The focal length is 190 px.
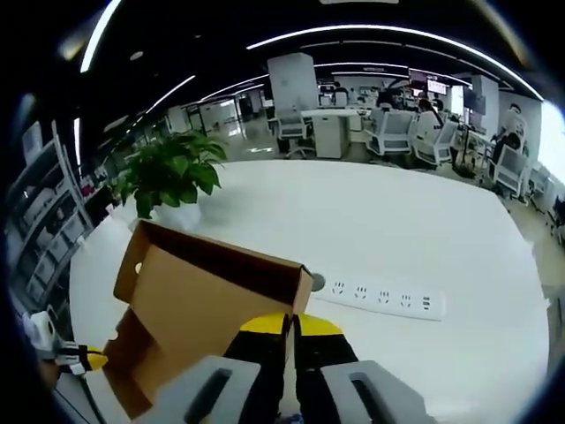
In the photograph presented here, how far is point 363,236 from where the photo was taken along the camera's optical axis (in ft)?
1.316

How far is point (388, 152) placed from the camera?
1893mm

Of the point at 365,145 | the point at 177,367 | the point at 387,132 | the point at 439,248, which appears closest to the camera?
the point at 177,367

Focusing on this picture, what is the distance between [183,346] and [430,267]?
434 mm

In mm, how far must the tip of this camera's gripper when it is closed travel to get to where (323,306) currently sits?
184

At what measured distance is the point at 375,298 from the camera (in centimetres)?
28.1

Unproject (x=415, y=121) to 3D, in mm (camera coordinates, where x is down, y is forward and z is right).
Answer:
(-1320, 1683, 1548)

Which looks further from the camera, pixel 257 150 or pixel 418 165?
pixel 257 150

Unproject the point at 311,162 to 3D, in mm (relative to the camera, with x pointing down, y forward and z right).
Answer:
(-283, 792, 86)

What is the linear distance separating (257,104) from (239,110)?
1.913 ft

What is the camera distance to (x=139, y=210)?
13.17 inches

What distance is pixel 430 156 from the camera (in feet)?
5.419

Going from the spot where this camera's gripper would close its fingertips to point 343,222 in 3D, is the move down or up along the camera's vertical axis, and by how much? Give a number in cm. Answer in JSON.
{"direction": "up", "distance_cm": 6.7}

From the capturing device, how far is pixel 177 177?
40.9cm

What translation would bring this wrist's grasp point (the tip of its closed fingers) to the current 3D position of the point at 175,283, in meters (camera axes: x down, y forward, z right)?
(0.017, 0.068, -0.159)

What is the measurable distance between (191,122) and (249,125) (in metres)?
1.956

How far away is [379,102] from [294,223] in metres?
2.207

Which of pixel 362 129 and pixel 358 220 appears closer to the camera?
pixel 358 220

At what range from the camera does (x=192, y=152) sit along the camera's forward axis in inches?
16.37

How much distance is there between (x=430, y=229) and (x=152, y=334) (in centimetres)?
59.3

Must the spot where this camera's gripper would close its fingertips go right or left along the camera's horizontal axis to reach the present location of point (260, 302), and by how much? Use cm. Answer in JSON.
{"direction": "left", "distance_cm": 3.9}

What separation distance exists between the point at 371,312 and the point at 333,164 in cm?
63.1

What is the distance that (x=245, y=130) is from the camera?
5074 mm

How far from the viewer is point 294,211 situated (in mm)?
516

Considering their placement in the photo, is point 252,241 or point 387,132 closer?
point 252,241

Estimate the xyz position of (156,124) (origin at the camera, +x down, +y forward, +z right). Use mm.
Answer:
(-3283, 4120, -4314)

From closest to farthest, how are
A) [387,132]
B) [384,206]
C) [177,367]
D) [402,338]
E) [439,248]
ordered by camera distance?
[177,367] → [402,338] → [439,248] → [384,206] → [387,132]
